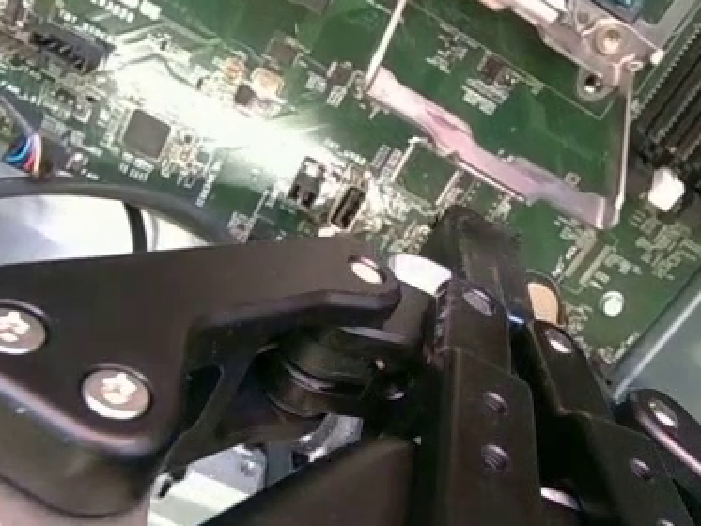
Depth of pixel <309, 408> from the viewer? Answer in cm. around 11.2 cm
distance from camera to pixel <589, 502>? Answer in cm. around 8.8 cm
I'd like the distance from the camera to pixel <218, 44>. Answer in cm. around 20.6 cm
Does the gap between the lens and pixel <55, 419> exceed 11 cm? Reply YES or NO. NO
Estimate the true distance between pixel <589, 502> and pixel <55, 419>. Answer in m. around 0.061 m
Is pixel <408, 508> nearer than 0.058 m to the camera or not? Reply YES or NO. NO
